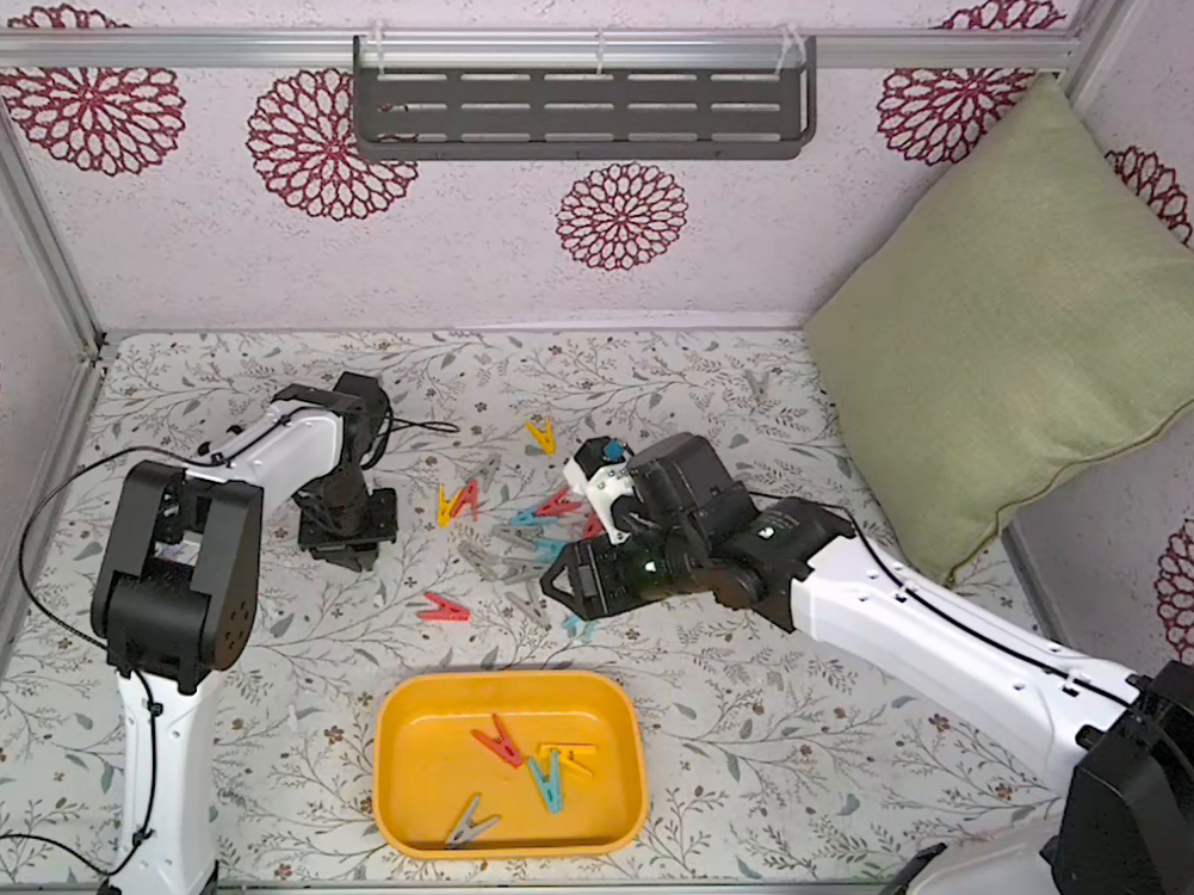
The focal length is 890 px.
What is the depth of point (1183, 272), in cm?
79.9
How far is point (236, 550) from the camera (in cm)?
57.6
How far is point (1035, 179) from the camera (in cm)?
92.7
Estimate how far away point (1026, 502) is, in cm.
90.7
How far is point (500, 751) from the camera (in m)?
0.86
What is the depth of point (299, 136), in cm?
105.0
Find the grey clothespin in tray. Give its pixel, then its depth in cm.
(469, 831), 81.7 cm
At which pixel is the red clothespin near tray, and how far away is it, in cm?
(447, 610), 96.7 cm
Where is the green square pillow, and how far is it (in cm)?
(1032, 315), 87.3 cm
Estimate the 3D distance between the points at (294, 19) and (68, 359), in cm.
61.2
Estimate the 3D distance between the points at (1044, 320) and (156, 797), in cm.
88.5
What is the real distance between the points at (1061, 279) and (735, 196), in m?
0.39
